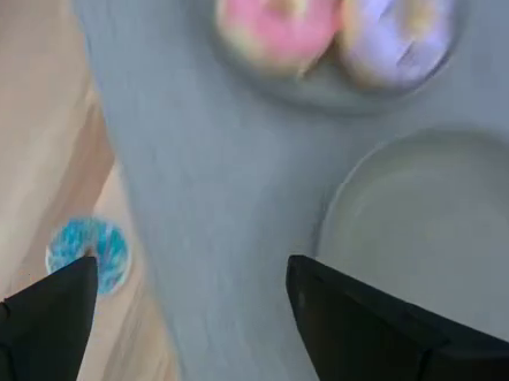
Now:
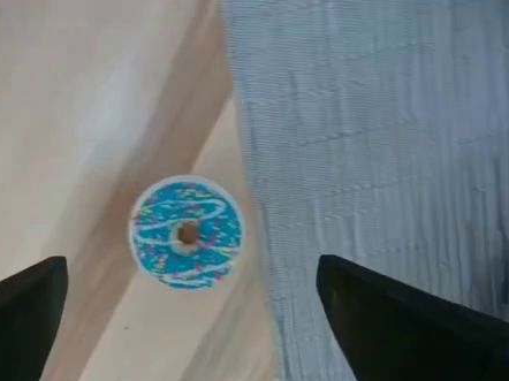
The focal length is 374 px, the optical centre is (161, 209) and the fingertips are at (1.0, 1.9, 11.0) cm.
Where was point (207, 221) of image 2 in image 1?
[102, 241]
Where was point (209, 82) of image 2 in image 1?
[98, 159]
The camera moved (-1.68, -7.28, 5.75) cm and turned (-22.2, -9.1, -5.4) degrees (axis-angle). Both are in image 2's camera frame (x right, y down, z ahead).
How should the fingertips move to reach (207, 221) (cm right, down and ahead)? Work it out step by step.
Same point in image 1: (102, 241)
Lens distortion: small
With the camera's turn undone = (102, 241) rotated by (22.2, 9.1, 5.4) degrees = (165, 90)
Parallax in y = 90 - 221 = -131 px
Pixels from centre = 90 - 209 = -119 px
Depth = (focal length * move down - pixels from centre * move ahead) / parallax = (374 * (-7.28) - (-119) * 5.75) / (-131) = (-2722.72 - (-684.25)) / (-131) = -2038.47 / (-131) = 15.6 cm
Right of the camera = (x - centre x) * depth / focal length = (207 - 161) * 15.6 / 374 = 1.9 cm
Down from the camera = (y - centre y) * depth / focal length = (221 - 209) * 15.6 / 374 = 0.5 cm
From the fingertips = (right, down, depth) - fingertips = (1.9, 0.5, 15.6) - (1.0, 1.9, 11.0) = (0.9, -1.4, 4.6) cm
Would closing now pinch that exact spot? no
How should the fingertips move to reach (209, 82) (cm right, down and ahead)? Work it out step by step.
Same point in image 1: (98, 159)
Lens distortion: small
With the camera's turn undone = (98, 159) rotated by (22.2, 9.1, 5.4) degrees = (167, -7)
Parallax in y = -7 - 82 = -89 px
Pixels from centre = -7 - 209 = -216 px
Depth = (focal length * move down - pixels from centre * move ahead) / parallax = (374 * (-7.28) - (-216) * 5.75) / (-89) = (-2722.72 - (-1242)) / (-89) = -1480.72 / (-89) = 16.6 cm
Right of the camera = (x - centre x) * depth / focal length = (209 - 161) * 16.6 / 374 = 2.1 cm
Down from the camera = (y - centre y) * depth / focal length = (82 - 209) * 16.6 / 374 = -5.6 cm
From the fingertips = (right, down, depth) - fingertips = (2.1, -5.6, 16.6) - (1.0, 1.9, 11.0) = (1.1, -7.5, 5.6) cm
Would closing now pinch that exact spot? no
